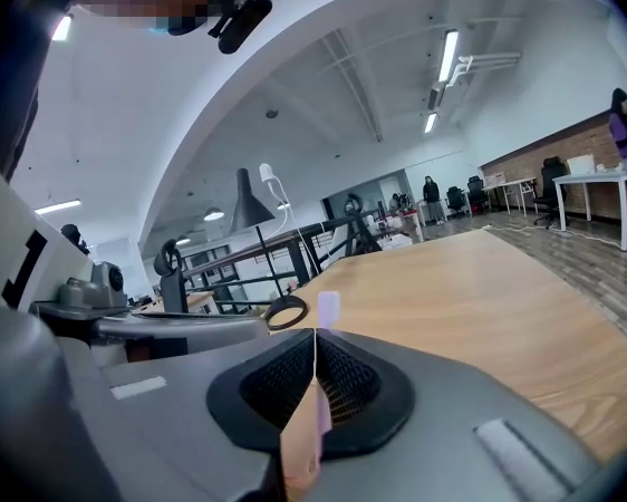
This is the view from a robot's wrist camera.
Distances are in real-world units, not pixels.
As the crow flies, the point at (410,282) to the point at (397,224) is 1.4m.
Along the camera's viewing axis, the point at (292,99) is 2.4m out.
Comparing the point at (304,322) and the point at (260,112), the smaller distance from the camera belongs to the point at (304,322).
Of the point at (397,224) and the point at (252,239), the one with the larger depth is the point at (252,239).
The camera is separated from the point at (410,282) by 0.4m.
The direct distance between the point at (304,322) and the point at (252,239) works out to 4.9m.
Between the point at (260,112) and the point at (267,375), the distance is 3.6m.
